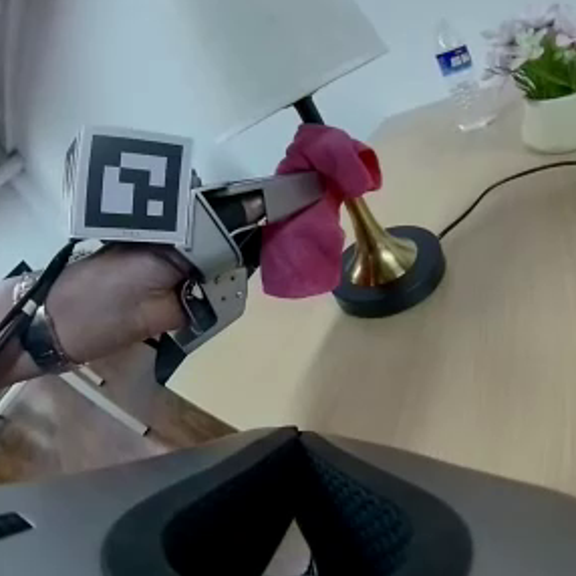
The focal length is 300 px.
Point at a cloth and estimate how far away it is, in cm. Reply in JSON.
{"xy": [303, 248], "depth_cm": 25.4}
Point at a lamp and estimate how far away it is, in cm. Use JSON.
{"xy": [272, 19], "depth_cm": 14.9}
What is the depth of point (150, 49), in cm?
111.8
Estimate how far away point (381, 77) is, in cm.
85.3
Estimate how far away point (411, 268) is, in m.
0.30
